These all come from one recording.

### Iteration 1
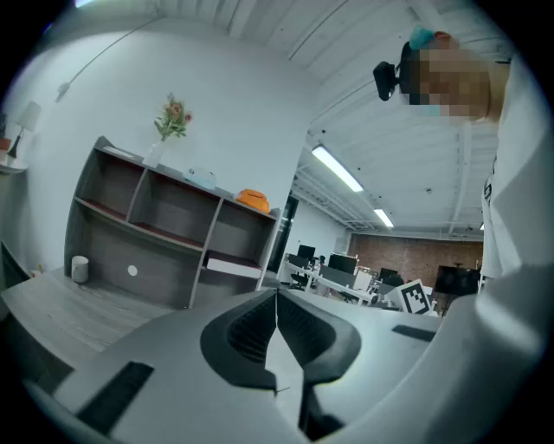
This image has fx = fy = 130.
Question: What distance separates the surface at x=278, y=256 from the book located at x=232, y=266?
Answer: 3.34 m.


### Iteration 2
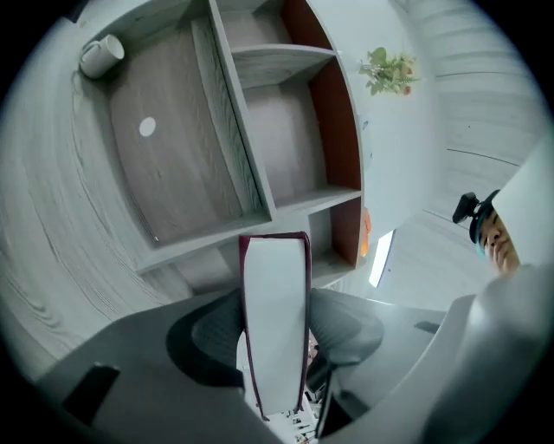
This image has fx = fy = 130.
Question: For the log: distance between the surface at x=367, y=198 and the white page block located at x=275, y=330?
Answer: 0.53 m.

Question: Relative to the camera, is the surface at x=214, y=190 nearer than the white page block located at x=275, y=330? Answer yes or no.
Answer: No.

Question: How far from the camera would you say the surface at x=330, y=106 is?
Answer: 0.24 m.

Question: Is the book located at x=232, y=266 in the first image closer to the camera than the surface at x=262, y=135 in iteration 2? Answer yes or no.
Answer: No.

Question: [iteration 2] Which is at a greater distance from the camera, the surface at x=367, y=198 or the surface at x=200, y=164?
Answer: The surface at x=367, y=198.

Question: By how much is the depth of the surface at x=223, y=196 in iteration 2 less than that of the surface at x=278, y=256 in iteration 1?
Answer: 3.38 m.

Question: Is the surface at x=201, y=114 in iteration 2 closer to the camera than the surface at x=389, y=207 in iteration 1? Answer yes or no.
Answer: Yes.

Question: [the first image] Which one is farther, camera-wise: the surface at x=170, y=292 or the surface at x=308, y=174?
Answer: The surface at x=308, y=174.

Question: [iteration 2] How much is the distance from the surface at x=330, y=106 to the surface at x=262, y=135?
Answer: 0.18 m.

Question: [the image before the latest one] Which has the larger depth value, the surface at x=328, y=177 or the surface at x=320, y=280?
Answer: The surface at x=328, y=177.

